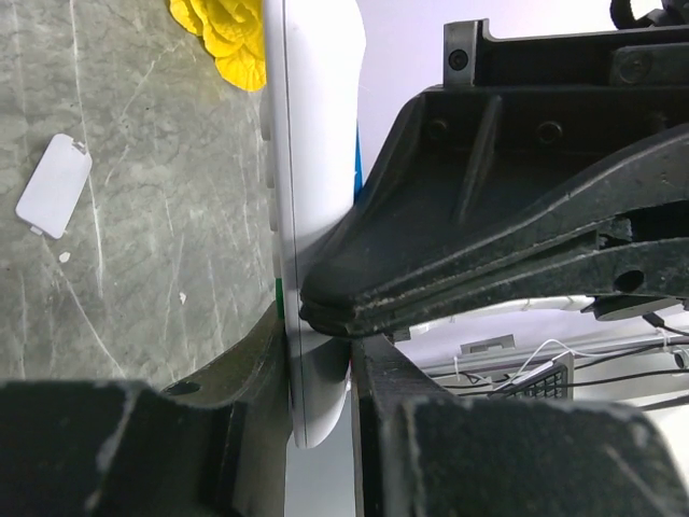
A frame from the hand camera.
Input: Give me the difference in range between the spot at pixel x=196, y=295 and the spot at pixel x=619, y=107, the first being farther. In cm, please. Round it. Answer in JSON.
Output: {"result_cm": 25}
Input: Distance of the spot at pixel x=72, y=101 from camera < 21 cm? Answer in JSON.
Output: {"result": false}
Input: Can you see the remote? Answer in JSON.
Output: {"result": true}
